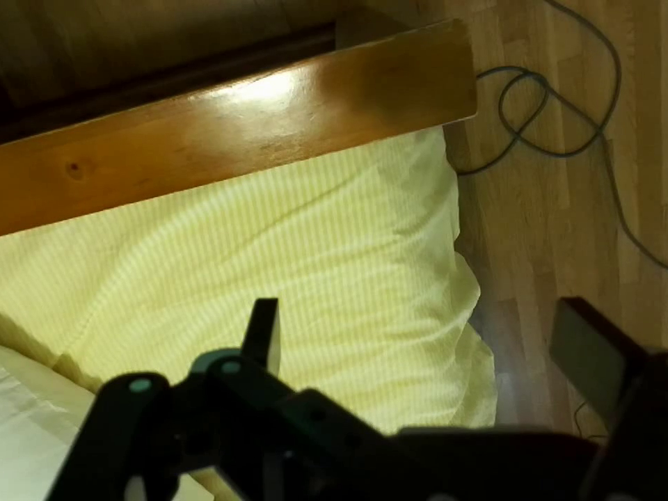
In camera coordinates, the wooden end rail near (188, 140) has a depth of 36.7 cm.
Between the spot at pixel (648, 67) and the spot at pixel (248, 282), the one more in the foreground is the spot at pixel (248, 282).
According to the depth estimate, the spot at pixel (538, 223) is 144.1 cm from the camera.
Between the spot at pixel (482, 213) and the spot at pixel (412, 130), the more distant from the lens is the spot at pixel (482, 213).
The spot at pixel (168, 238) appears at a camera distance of 49.0 cm.
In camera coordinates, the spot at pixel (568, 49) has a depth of 122.0 cm.
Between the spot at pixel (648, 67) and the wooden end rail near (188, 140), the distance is 127.8 cm.
